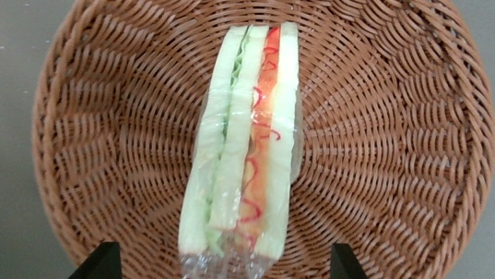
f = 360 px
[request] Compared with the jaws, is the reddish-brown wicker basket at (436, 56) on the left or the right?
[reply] Right
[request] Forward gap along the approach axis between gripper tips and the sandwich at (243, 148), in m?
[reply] 0.02 m
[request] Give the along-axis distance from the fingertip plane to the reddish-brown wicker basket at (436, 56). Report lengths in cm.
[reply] 7 cm
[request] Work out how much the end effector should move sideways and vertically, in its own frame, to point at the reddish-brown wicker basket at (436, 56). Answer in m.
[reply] Right by 0.12 m, then up by 0.09 m
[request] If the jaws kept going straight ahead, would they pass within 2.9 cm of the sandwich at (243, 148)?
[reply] No
